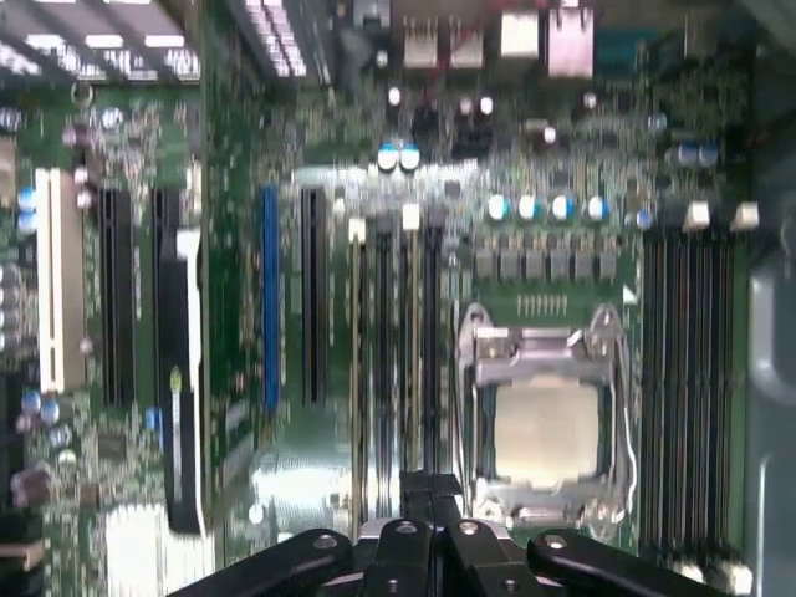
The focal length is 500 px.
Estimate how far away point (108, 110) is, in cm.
20.3
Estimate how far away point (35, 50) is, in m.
0.174
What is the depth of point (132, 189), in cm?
20.4
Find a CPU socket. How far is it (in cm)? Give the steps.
Position in the image: (542, 438)
Endpoints: (454, 421), (631, 423)
Apparent size = sqrt((631 - 454)^2 + (423 - 421)^2) = 177 px
Actual size ≈ 7.5 cm
Depth = focal length * actual size / apparent size = 500 * 7.5 / 177 = 21.2 cm
